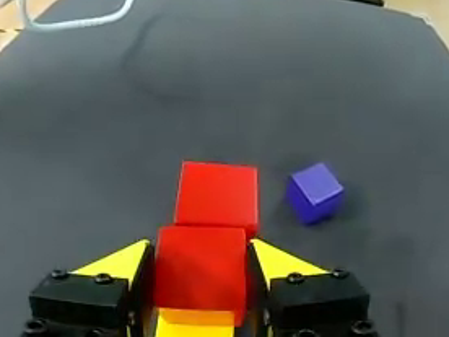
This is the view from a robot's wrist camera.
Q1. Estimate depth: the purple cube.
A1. Around 23.8 cm.

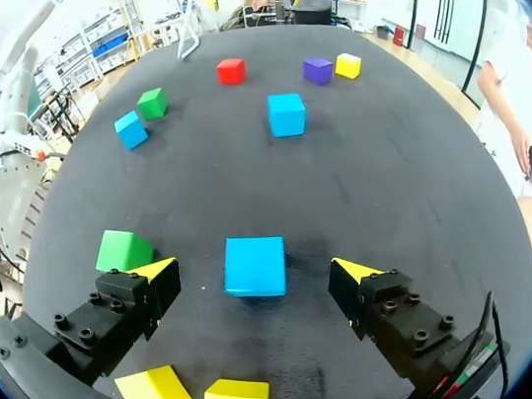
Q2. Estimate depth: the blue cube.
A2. Around 10.1 cm.

